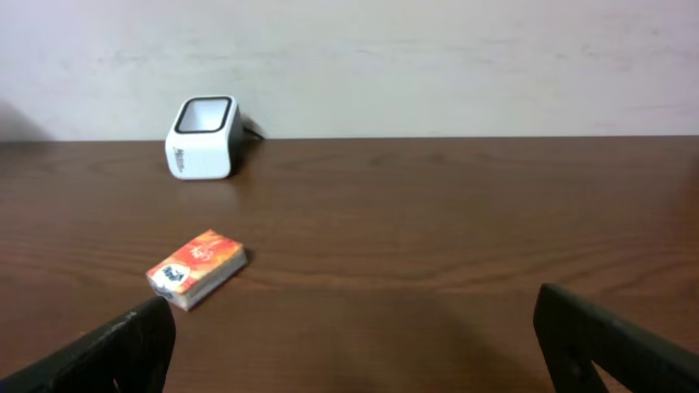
| closer to gripper tips (the white boxy barcode scanner at [204, 135], the small orange box at [202, 263]) | the small orange box |
